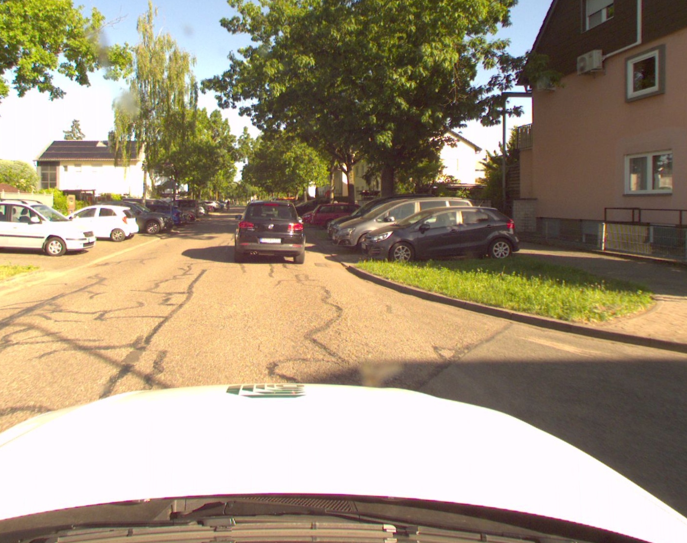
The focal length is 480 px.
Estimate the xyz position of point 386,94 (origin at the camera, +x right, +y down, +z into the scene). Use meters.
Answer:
(1.38, -5.90, 15.93)

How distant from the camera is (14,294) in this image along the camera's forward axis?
26.8 feet

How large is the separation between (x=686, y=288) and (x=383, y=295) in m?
4.86

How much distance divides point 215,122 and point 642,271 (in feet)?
168

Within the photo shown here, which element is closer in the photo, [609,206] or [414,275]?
[414,275]

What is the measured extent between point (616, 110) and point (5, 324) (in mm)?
18788

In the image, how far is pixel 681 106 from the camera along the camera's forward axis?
15036 millimetres

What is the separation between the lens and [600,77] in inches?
702

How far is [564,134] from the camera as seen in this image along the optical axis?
20.0 meters

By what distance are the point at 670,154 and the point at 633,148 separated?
101 cm

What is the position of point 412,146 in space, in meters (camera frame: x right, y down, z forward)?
(2.60, -4.95, 19.28)

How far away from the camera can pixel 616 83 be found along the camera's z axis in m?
17.2

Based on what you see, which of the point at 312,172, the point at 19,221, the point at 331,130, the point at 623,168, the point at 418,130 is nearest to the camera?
the point at 19,221

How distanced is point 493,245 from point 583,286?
416cm

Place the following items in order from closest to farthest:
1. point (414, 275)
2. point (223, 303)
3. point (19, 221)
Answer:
point (223, 303)
point (414, 275)
point (19, 221)

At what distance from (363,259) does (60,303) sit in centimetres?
857

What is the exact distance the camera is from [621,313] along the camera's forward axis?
720cm

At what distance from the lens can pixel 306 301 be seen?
7.65 m

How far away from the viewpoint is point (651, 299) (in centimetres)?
798

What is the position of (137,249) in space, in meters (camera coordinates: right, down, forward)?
(-7.72, -0.73, 16.69)

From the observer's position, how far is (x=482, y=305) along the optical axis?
7.75m

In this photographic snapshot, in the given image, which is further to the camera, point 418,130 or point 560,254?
point 418,130
